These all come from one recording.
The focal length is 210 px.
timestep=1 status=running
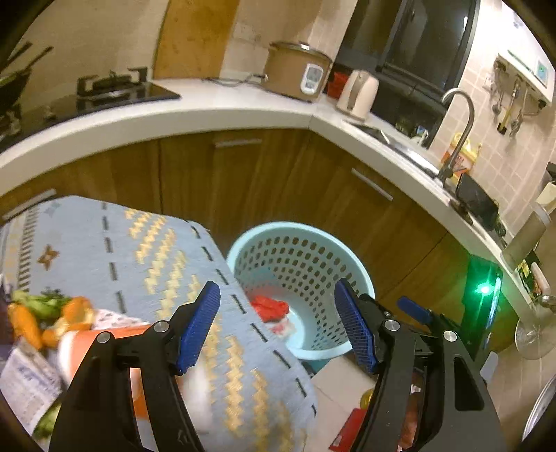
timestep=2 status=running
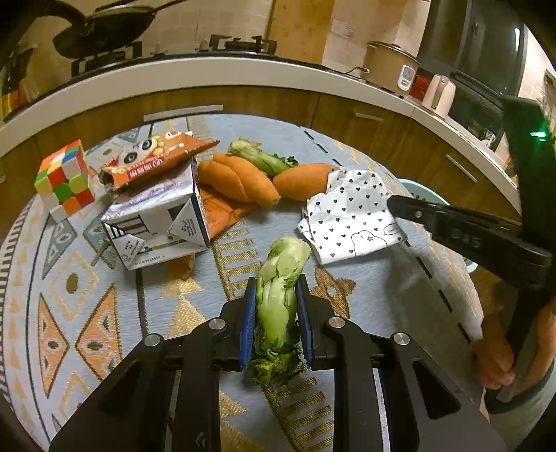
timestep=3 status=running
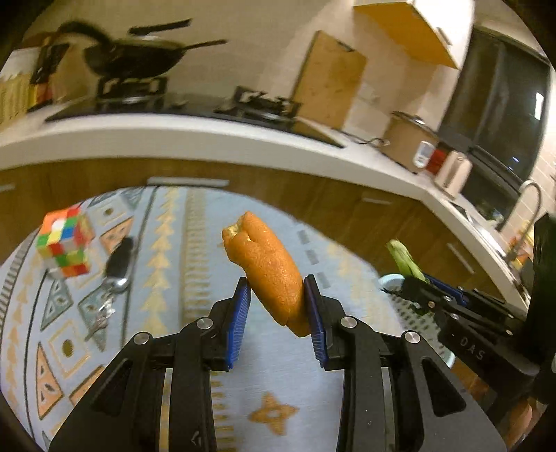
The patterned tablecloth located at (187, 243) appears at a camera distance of 25 centimeters.
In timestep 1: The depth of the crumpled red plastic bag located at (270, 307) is 49 centimeters.
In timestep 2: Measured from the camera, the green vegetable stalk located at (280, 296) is 10 centimeters away.
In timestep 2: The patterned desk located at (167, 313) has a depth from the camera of 11 centimeters.
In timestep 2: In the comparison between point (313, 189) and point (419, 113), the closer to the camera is point (313, 189).
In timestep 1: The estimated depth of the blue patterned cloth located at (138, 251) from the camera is 21 centimeters.
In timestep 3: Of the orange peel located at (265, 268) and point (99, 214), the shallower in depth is the orange peel located at (265, 268).
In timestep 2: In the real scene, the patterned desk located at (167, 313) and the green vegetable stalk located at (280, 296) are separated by 7 centimeters, point to point.
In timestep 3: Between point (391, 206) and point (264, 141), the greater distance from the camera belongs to point (391, 206).
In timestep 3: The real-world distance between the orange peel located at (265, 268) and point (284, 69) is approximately 93 centimeters.
